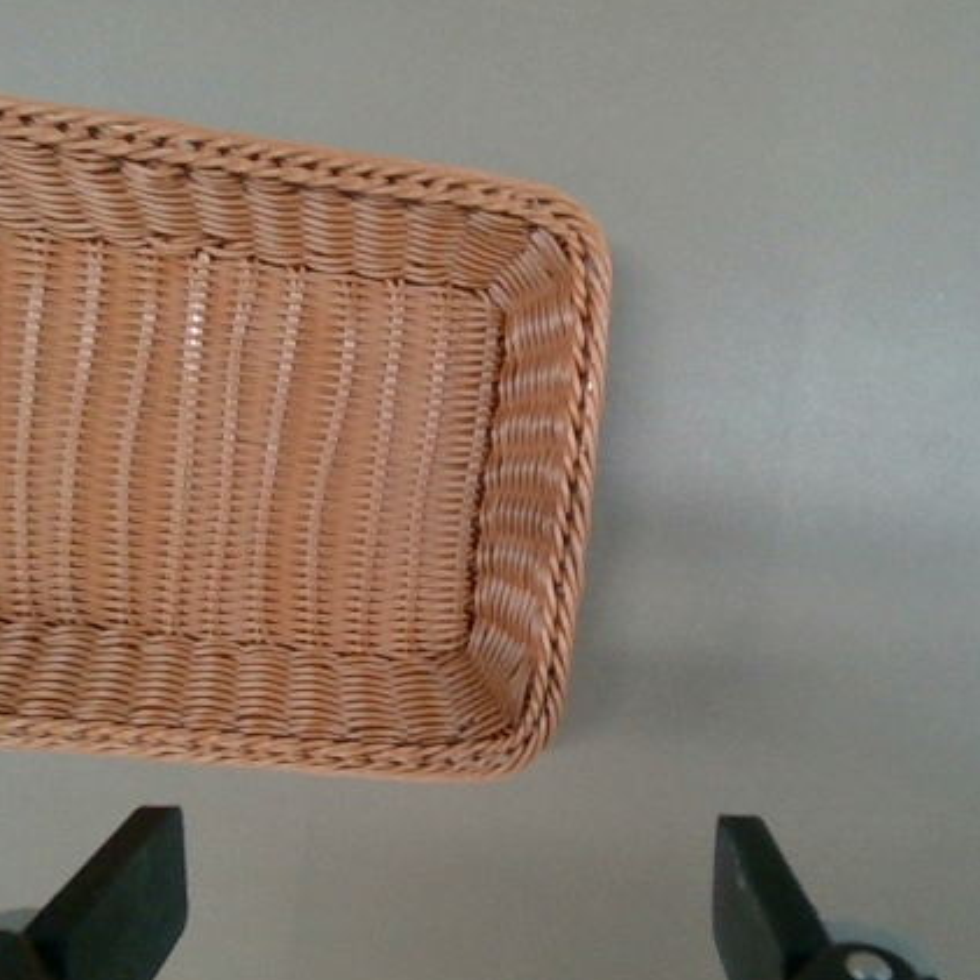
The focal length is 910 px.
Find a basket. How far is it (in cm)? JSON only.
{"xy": [178, 441], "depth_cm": 40.1}
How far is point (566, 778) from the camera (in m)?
0.45
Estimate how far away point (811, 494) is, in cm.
45.0
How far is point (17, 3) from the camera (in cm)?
37.6
